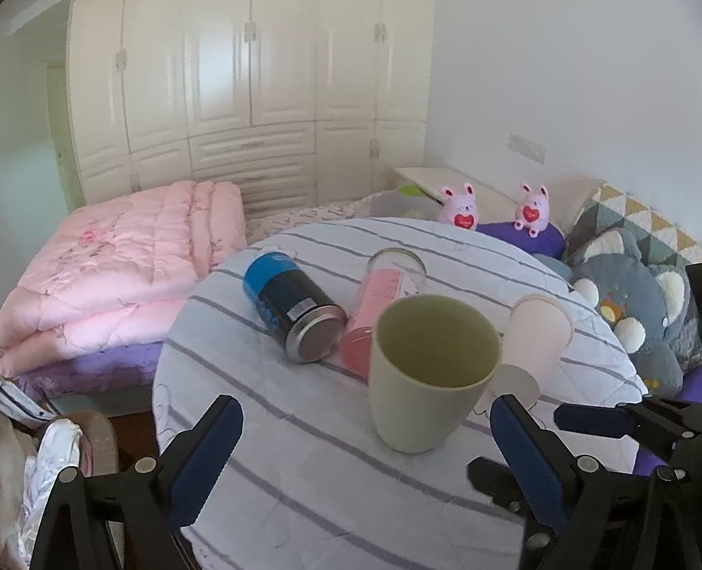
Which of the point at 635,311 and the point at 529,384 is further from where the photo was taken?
the point at 635,311

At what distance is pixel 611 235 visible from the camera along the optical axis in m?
0.690

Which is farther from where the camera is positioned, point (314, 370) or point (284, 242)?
point (284, 242)

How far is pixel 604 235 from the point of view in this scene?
28.10 inches

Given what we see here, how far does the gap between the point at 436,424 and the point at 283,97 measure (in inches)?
77.76

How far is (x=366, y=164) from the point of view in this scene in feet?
6.735

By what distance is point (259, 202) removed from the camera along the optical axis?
1.954m

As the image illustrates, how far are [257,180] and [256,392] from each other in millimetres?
1861

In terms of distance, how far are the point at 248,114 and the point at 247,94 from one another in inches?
5.00

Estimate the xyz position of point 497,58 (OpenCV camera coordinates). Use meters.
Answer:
(0.745, -1.222, 1.225)

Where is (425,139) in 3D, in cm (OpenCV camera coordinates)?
(51.9, -104.6, 205.1)

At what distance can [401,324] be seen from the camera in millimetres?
201

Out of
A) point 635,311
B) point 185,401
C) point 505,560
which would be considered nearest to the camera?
point 505,560

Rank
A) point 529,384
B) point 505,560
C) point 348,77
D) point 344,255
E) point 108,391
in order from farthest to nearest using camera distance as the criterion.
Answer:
point 348,77 > point 108,391 > point 344,255 > point 529,384 > point 505,560

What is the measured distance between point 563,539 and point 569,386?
11.30 inches

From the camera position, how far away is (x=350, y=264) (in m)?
0.423

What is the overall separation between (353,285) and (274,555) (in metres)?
0.302

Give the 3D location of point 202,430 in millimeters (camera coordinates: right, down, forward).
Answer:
(-45, 43, 80)

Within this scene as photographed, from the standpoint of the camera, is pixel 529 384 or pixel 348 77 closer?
pixel 529 384

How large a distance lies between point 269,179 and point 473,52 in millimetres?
1479

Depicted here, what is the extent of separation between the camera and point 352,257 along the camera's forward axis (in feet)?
1.443

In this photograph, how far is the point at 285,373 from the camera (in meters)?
0.274

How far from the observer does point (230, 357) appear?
11.30 inches
